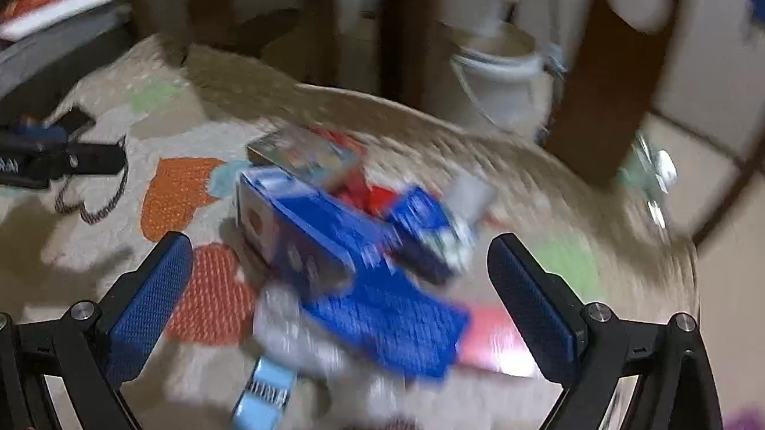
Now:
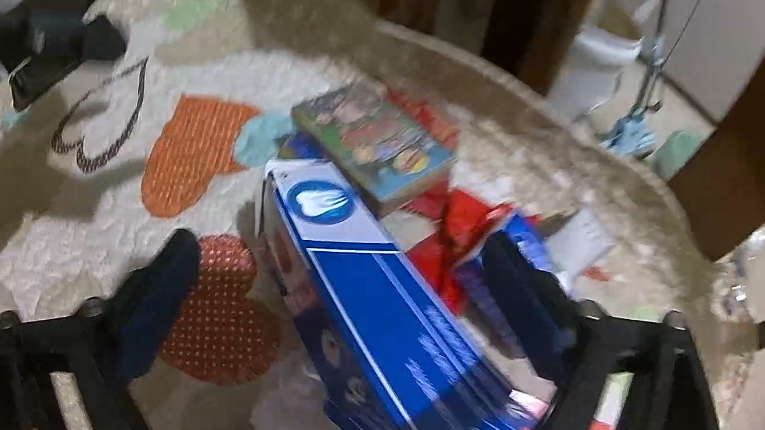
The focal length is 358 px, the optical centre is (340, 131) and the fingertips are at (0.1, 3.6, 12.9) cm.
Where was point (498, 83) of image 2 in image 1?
[387, 108]
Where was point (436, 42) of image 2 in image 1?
[339, 90]
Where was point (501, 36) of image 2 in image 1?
[387, 78]
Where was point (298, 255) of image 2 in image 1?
[267, 207]
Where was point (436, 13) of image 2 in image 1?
[337, 72]
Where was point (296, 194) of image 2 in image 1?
[260, 181]
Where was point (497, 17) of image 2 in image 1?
[384, 66]
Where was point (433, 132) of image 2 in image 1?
[346, 146]
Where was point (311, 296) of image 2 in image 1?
[277, 230]
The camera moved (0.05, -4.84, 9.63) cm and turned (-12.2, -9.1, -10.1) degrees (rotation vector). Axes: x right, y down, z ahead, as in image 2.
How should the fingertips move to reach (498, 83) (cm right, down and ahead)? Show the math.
In image 1: (387, 108)
Lens distortion: too large to triangulate
Estimated depth ≈ 22.9 cm
Right of the camera ≈ 10.9 cm
Down from the camera ≈ -3.3 cm
Offset = (right, down, depth) − fingertips = (10.9, -3.3, 22.9) − (0.1, 3.6, 12.9) = (10.8, -6.9, 10.0) cm
Between the fingers? no
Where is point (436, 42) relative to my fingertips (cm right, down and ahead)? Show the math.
In image 1: (339, 90)
Lens distortion: too large to triangulate
Estimated depth ≈ 24.2 cm
Right of the camera ≈ 6.8 cm
Down from the camera ≈ -6.3 cm
Offset = (right, down, depth) − fingertips = (6.8, -6.3, 24.2) − (0.1, 3.6, 12.9) = (6.7, -9.9, 11.3) cm
Between the fingers? no
